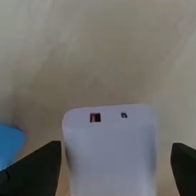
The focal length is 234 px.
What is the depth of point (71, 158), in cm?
10.0
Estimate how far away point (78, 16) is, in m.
0.103
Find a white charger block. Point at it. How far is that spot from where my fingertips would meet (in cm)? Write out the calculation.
Where the fingertips would meet: pixel (115, 152), depth: about 11.0 cm
White charger block: pixel (109, 156), depth: about 9.8 cm
Ahead = object depth - fingertip depth = 9.8 - 11.0 = -1.2 cm
Right of the fingertips: about -0.3 cm
Down from the fingertips: about 0.0 cm
Distance = sqrt(ahead^2 + right^2 + down^2) = sqrt((-1.2)^2 + (-0.3)^2 + 0.0^2) = 1.2 cm
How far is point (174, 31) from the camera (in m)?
0.106
